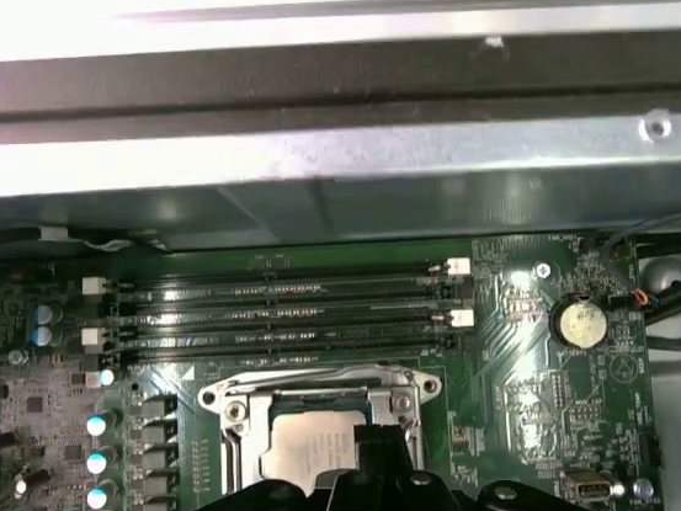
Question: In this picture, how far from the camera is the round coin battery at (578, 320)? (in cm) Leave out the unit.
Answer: 20.4

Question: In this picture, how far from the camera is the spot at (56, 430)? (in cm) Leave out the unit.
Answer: 20.8

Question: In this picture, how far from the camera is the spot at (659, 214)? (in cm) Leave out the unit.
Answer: 17.9

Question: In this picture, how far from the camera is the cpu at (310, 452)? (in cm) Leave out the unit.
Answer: 19.8

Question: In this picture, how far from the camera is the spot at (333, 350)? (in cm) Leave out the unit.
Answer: 20.8

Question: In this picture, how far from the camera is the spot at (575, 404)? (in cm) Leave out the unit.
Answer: 20.6

